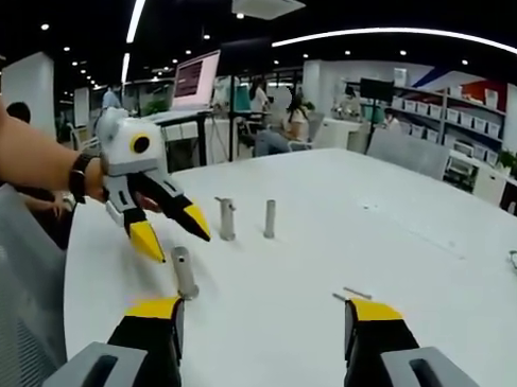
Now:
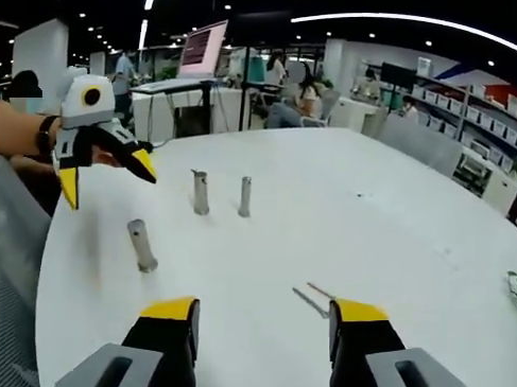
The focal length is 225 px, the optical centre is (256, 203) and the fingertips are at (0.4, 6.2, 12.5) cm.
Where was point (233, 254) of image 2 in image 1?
[269, 273]
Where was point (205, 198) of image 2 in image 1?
[231, 224]
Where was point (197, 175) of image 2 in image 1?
[223, 202]
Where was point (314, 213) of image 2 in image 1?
[332, 228]
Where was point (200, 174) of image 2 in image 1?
[225, 201]
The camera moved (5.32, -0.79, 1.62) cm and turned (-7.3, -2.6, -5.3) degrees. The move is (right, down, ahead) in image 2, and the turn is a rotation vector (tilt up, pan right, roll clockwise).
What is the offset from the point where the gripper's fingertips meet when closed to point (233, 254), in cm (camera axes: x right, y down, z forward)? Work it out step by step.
Match in image 1: (269, 273)
Lens distortion: small
Without the rotation = (269, 273) rotated by (7.3, 2.6, 5.3) degrees = (274, 244)
Disparity in x = 274 − 233 = 41 px
Pixels from centre = 274 − 256 = 18 px
Depth = (focal length × move right − pixels from centre × move ahead) ÷ disparity = (225 × 5.32 − 18 × 1.62) ÷ 41 = (1197 − 29.16) ÷ 41 = 1167.84 ÷ 41 = 28.5 cm
Right of the camera ≈ -3.0 cm
Down from the camera ≈ 6.7 cm
From the fingertips = (right, down, depth) − fingertips = (-3.0, 6.7, 28.5) − (0.4, 6.2, 12.5) = (-3.4, 0.5, 16.0) cm
Between the fingers? no
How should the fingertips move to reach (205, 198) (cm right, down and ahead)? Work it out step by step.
Match in image 1: (231, 224)
Lens distortion: small
Without the rotation = (231, 224) rotated by (7.3, 2.6, 5.3) degrees = (241, 193)
Disparity in x = 241 − 205 = 36 px
Pixels from centre = 241 − 256 = -15 px
Depth = (focal length × move right − pixels from centre × move ahead) ÷ disparity = (225 × 5.32 − (-15) × 1.62) ÷ 36 = (1197 − (-24.3)) ÷ 36 = 1221.3 ÷ 36 = 33.9 cm
Right of the camera = (x − centre x) × depth ÷ focal length = (205 − 256) × 33.9 ÷ 225 = -7.7 cm
Down from the camera = (y − centre y) × depth ÷ focal length = (198 − 203) × 33.9 ÷ 225 = -0.8 cm
From the fingertips = (right, down, depth) − fingertips = (-7.7, -0.8, 33.9) − (0.4, 6.2, 12.5) = (-8.1, -7.0, 21.4) cm
Between the fingers? no
